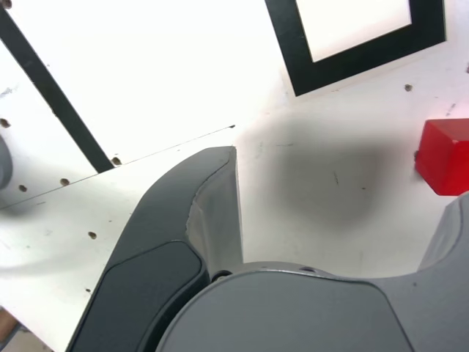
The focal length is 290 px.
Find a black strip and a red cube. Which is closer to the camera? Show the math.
Black strip: at (13, 39), depth ≈ 21.4 cm
Red cube: at (442, 160), depth ≈ 18.4 cm
Comparison: 18.4 < 21.4
Closer: red cube
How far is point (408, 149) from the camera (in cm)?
21.6
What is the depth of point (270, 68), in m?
0.201
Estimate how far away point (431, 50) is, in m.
0.183
